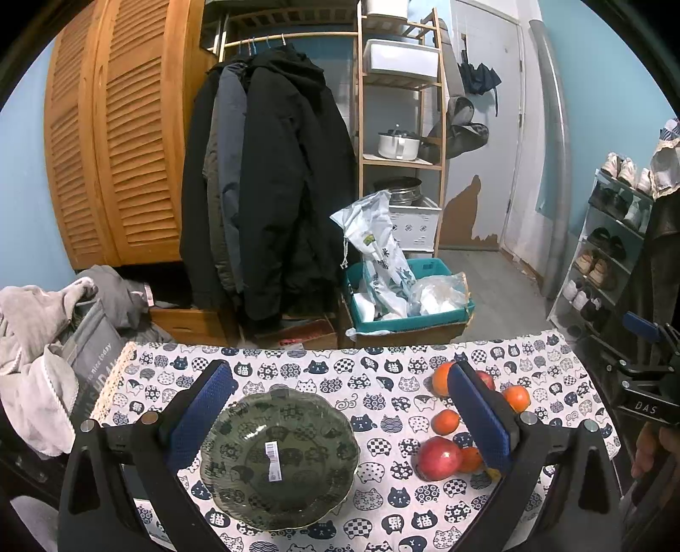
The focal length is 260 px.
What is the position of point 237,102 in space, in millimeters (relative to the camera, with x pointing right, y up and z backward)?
(-255, 465, -503)

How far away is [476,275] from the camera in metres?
1.529

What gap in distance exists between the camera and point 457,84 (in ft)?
2.222

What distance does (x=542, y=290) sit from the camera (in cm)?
133.3

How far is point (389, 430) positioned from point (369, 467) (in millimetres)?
80

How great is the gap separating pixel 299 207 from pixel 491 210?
1.634 metres

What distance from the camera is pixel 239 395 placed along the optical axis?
44.7 centimetres

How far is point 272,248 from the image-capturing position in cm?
63.1

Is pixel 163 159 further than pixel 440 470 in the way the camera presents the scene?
Yes

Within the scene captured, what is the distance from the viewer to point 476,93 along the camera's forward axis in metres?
1.134

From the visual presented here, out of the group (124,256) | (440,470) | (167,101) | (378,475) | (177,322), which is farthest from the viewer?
(177,322)

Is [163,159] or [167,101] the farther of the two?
[163,159]

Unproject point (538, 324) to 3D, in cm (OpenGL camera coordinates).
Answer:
(110.5, -21.0, -112.3)

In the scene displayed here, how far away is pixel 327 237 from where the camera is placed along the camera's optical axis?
2.276 ft

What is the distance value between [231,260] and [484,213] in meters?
1.788

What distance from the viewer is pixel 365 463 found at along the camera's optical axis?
1.065ft

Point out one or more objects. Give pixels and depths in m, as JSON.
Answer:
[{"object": "plate", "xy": [281, 461], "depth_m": 0.346}]

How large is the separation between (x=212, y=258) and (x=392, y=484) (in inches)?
26.26
